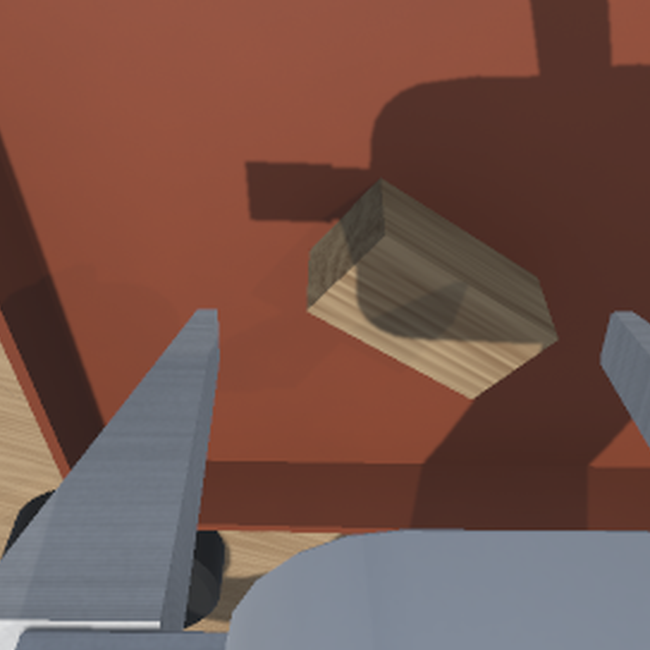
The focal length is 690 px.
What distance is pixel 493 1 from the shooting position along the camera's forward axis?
0.447 feet

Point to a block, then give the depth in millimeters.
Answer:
[426,292], 166 millimeters

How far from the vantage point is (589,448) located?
249 millimetres

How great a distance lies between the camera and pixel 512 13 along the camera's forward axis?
138 millimetres

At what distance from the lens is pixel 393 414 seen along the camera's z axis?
0.238m

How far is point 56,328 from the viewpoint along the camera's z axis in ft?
0.676

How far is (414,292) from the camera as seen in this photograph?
166mm

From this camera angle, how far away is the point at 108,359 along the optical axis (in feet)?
0.726

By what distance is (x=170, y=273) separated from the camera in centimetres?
19.4
